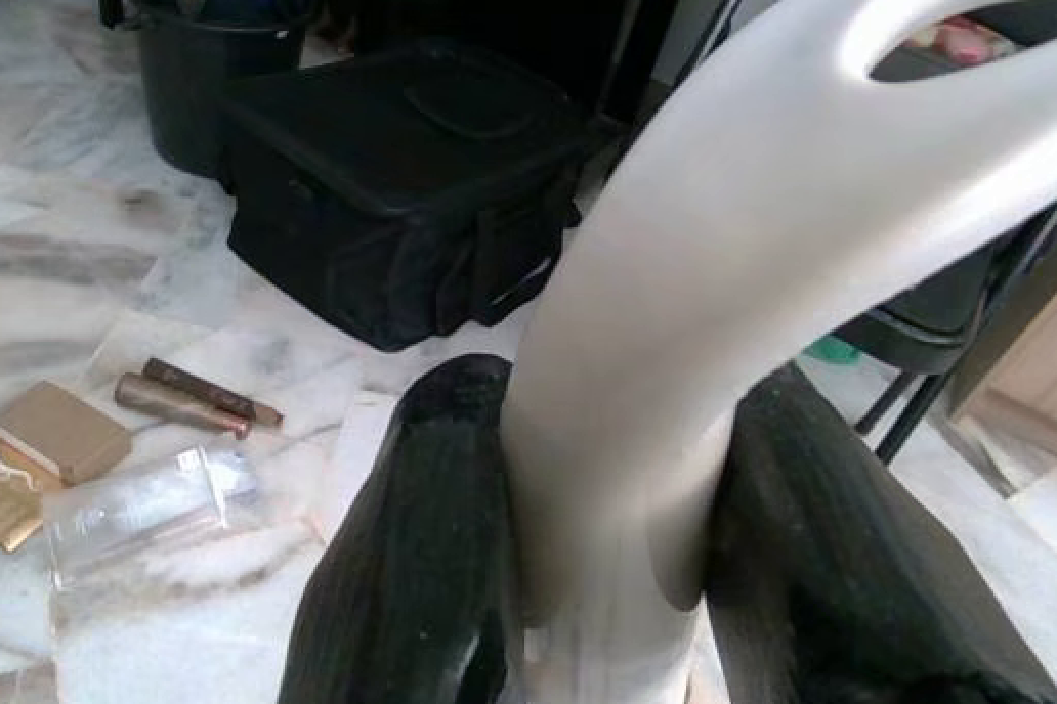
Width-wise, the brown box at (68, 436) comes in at 8.0 centimetres.
